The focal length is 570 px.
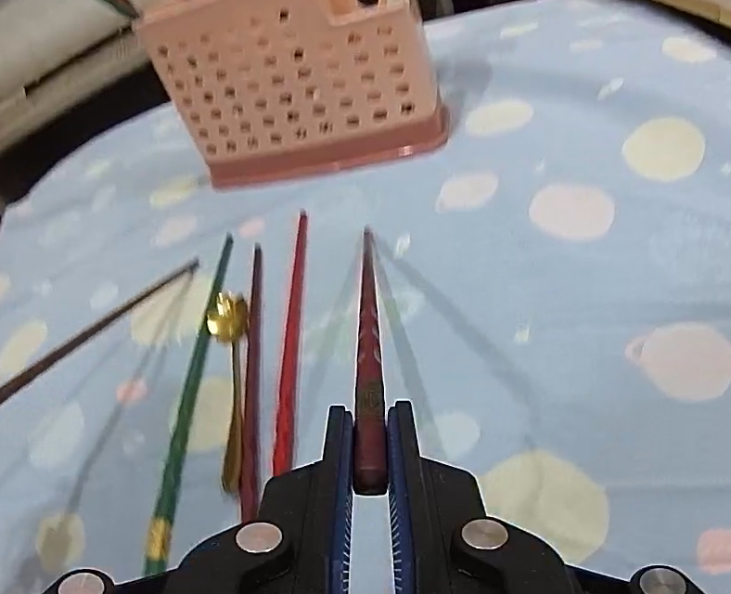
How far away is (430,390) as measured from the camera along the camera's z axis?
0.248m

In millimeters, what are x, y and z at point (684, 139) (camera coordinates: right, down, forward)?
(194, -95, 303)

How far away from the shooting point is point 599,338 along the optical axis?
0.780 ft

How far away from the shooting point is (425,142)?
1.252ft

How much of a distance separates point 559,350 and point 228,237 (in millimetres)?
231

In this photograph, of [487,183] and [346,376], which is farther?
[487,183]

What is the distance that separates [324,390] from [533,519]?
0.378ft

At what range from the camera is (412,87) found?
35.5 cm

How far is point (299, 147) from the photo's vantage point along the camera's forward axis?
0.392 metres

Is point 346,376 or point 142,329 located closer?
point 346,376

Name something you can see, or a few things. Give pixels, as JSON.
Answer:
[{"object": "maroon chopstick", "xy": [368, 338]}]

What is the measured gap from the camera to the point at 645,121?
32.5 centimetres

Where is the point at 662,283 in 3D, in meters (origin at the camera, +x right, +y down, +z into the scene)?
(0.140, -0.006, 0.246)

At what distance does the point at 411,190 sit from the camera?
353 millimetres

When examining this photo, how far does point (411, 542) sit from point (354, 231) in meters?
0.275

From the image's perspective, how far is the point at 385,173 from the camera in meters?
0.375

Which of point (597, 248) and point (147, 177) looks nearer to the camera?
point (597, 248)

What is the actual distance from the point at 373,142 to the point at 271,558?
0.342 m
